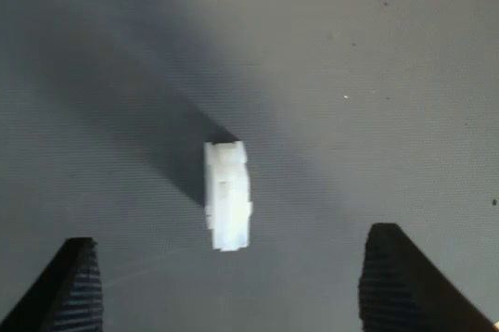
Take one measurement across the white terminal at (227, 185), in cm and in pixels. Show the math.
Physical size ≈ 3.1 cm
Edges: (227, 143), (229, 251)
Size in pixels = √((229 − 227)² + (251 − 143)²) = 108 px
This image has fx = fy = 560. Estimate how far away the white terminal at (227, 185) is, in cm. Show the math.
Depth = focal length × physical size ÷ size in pixels = 560 × 3.1 ÷ 108 = 16.1 cm
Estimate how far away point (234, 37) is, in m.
0.166
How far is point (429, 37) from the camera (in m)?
0.169
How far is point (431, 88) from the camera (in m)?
0.175
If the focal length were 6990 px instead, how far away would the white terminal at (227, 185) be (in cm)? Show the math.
Depth = focal length × physical size ÷ size in pixels = 6990 × 3.1 ÷ 108 = 200.6 cm
